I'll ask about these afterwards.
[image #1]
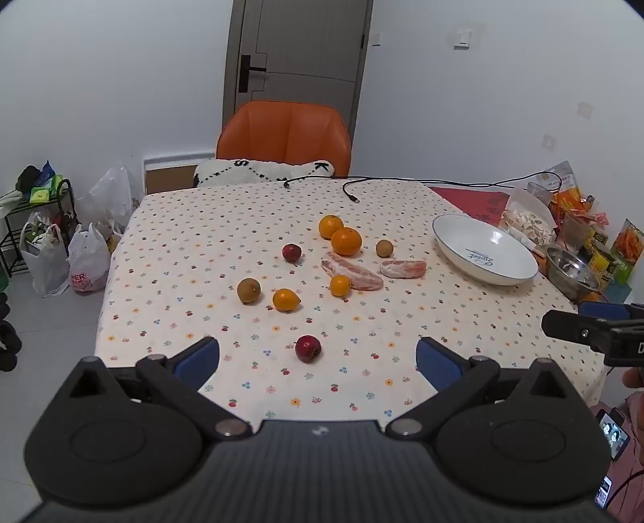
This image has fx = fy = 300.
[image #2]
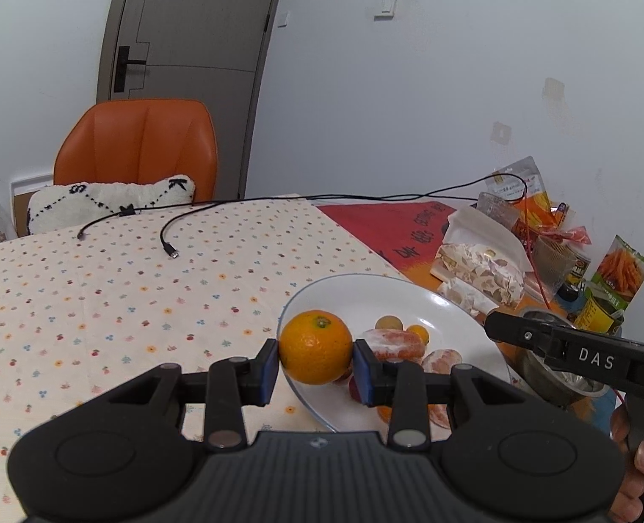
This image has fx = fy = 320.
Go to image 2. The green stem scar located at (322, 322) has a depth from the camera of 5.8in.
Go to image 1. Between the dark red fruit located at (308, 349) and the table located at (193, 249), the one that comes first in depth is the dark red fruit.
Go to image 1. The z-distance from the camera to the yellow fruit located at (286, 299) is 12.7in.
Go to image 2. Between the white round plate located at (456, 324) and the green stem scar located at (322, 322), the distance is 8.3in.
